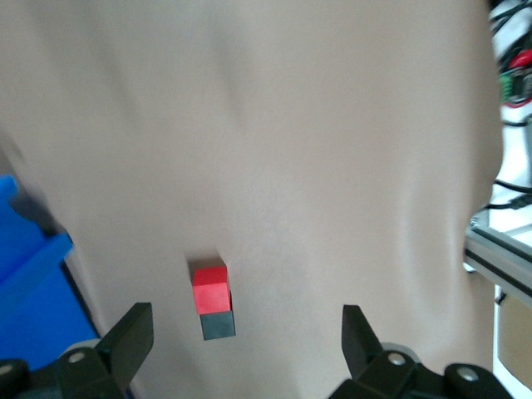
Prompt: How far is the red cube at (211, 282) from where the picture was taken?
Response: Approx. 33.3 cm

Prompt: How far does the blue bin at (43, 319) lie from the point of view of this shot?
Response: Approx. 34.2 cm

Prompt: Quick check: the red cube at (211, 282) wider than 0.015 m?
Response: Yes

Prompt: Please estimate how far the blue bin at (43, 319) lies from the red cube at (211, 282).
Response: Approx. 18.7 cm

